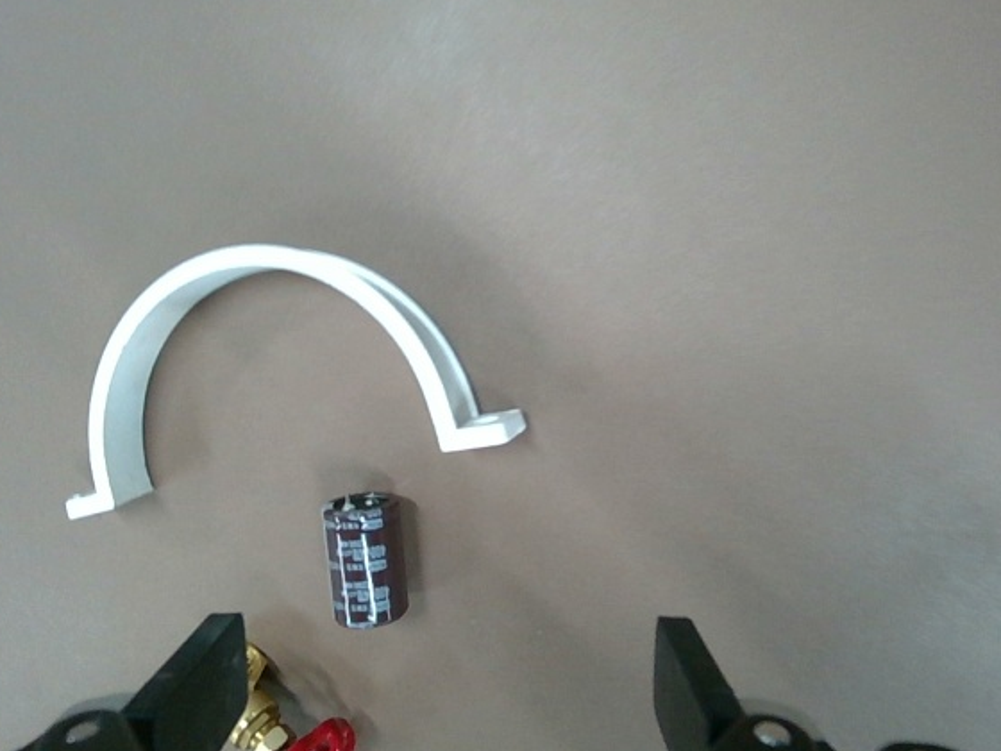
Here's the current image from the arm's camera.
Pushing the white curved strip over toward the dark cylindrical capacitor: right or left, camera view? -> right
A tool is carried from the white curved strip straight over to the dark cylindrical capacitor. Does it head right or left in the picture? -> right
Moving sideways at a steady speed, the brass valve would exit the picture slowest by heading which way, right or left? -> right
To move the brass valve off the picture by the shortest route, should it be slid right or left? -> left
